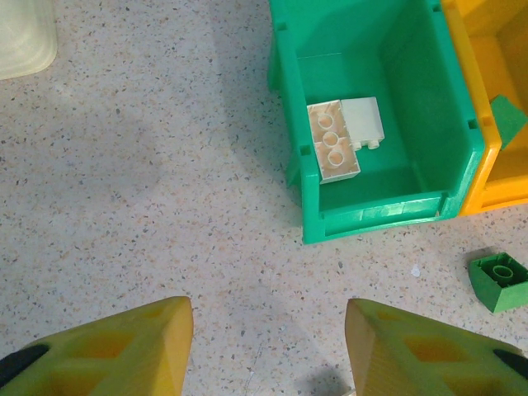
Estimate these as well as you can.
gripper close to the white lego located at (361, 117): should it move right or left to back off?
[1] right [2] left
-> 2
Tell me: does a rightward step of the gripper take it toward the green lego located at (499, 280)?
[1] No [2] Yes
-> 2
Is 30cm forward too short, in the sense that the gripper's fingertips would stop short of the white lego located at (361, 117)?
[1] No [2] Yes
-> 1
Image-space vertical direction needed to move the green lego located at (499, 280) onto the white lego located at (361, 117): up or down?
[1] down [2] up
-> 2
